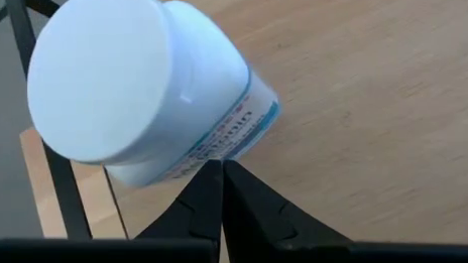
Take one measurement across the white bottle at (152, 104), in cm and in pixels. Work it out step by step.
True size ≈ 5.7 cm
Endpoints: (57, 10), (206, 158)
Size in pixels = √((206 − 57)² + (158 − 10)²) = 210 px
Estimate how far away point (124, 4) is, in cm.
7.3
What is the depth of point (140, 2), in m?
0.072
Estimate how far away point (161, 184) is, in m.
0.143
